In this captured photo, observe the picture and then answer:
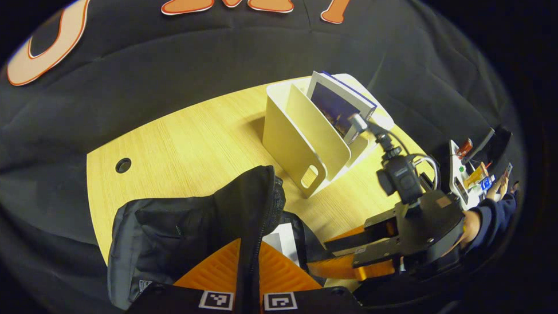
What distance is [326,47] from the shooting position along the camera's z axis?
0.633 meters

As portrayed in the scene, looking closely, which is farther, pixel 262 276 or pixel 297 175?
pixel 297 175

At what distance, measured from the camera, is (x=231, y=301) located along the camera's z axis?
0.174 feet

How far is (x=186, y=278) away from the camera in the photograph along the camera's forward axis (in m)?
0.068

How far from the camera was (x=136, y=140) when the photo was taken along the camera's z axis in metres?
0.449

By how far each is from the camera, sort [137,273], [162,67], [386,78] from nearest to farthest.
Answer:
[137,273], [162,67], [386,78]

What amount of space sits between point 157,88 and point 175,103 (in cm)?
10.5

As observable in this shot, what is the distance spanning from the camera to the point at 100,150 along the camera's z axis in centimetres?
39.0

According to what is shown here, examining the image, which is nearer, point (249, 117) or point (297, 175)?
point (297, 175)

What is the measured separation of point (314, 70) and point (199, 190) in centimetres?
77.3

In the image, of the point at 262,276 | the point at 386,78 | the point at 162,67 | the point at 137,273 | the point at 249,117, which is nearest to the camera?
the point at 262,276

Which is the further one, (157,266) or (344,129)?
(344,129)

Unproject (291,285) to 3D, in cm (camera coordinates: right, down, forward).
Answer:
(1.1, 7.5, 7.4)

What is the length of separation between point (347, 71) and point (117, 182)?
3.509ft

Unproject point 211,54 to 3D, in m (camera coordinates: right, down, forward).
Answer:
(-0.175, -0.343, 0.426)

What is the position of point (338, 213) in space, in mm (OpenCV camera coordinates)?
(158, 160, 437)

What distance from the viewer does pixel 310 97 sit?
44.6cm

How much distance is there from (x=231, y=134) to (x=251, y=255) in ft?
1.542

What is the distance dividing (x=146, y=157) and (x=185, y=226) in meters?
0.275

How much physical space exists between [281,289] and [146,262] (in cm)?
32.1

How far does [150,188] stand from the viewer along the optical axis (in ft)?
1.216

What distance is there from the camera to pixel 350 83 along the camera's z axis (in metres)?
0.536

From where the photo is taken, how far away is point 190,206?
33.9cm
